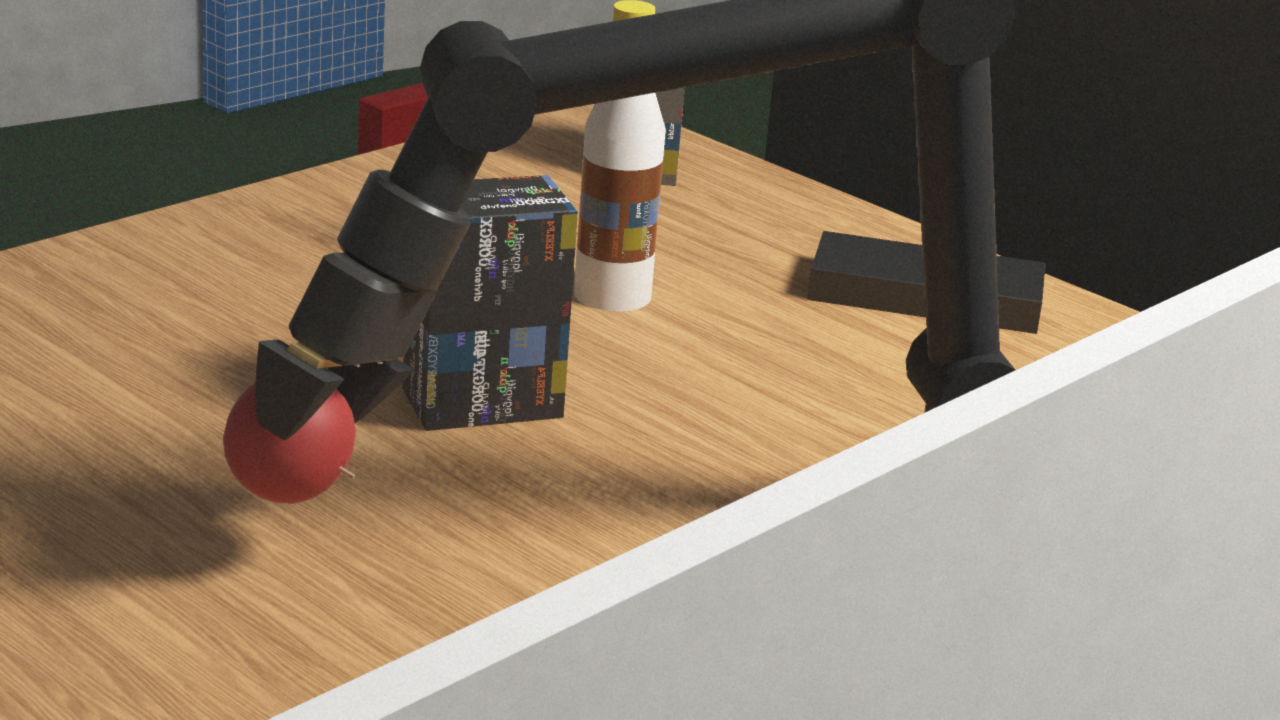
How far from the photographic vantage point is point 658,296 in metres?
1.756

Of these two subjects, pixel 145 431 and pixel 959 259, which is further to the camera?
pixel 145 431

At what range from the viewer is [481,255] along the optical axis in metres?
1.485

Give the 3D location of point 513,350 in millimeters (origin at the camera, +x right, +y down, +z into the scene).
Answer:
(-85, -6, 1525)

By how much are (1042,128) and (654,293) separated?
572 millimetres

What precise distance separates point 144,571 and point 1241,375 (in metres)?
0.669

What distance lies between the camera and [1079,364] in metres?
0.901

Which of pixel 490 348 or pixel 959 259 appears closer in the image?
pixel 959 259

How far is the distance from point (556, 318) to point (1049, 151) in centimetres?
79.7

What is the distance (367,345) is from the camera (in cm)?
128.9

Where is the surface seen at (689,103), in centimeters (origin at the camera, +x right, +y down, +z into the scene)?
(10.6, -55.0, 486.1)

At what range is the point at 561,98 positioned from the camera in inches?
50.53

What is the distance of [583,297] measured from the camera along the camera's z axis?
1.731m

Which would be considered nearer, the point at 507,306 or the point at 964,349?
the point at 964,349

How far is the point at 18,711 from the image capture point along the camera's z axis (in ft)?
3.979

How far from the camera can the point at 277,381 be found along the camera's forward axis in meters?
1.270

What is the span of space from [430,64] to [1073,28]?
978 mm
